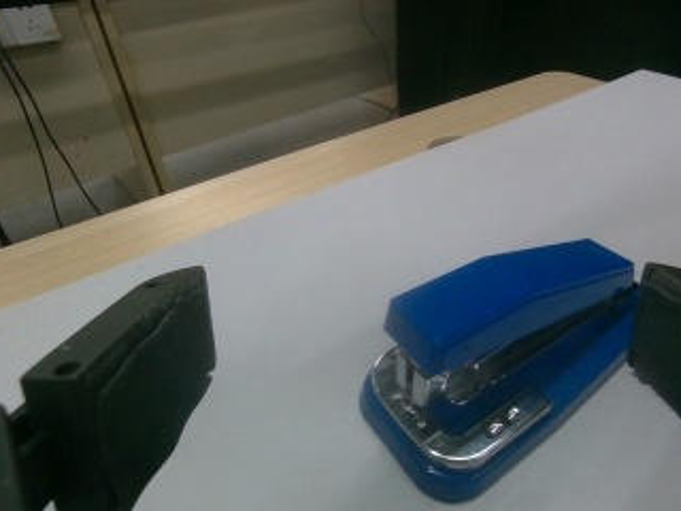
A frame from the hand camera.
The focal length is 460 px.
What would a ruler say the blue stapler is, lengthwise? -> 116mm
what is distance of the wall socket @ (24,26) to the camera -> 975mm
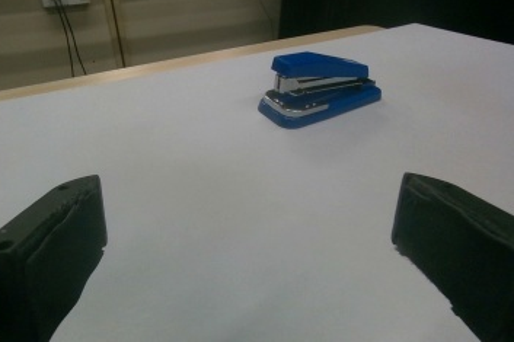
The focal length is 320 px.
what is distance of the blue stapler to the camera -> 312mm
